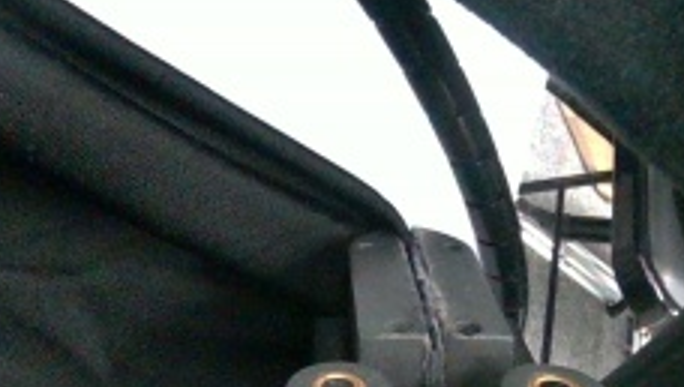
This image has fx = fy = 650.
the spot at column 586, row 211 depth estimate:
129.8 cm.
depth margin the spot at column 562, row 214 over the spot at column 52, row 193:
115.8 cm.
closest to lens, the spot at column 511, row 88 or the spot at column 115, row 172:
The spot at column 115, row 172.
the spot at column 655, row 364 z distance from camera:
33.0 cm.
estimated depth of the spot at column 193, row 175:
11.9 cm.
